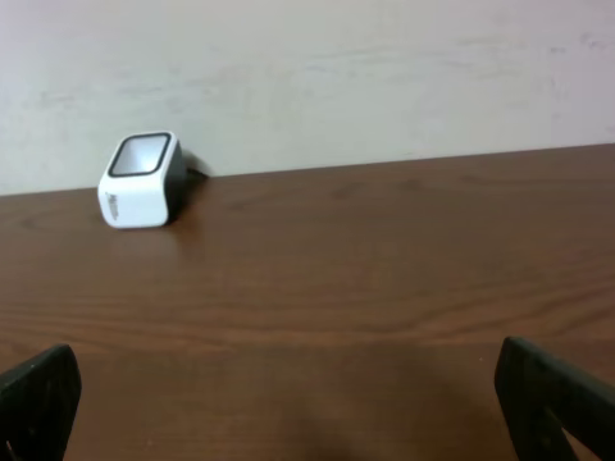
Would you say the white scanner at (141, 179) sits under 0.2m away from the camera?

No.

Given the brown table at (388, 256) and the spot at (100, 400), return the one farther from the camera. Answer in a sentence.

The brown table at (388, 256) is deeper.

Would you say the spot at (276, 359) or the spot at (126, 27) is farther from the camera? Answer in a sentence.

The spot at (126, 27) is farther.

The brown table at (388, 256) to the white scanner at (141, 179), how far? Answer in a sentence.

I'd say 0.295m.

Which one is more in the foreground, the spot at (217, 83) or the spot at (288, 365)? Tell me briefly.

Should be the spot at (288, 365).

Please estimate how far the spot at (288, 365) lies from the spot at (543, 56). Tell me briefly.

About 0.480m apart.

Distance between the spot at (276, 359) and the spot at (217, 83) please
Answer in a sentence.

My estimate is 0.390m.

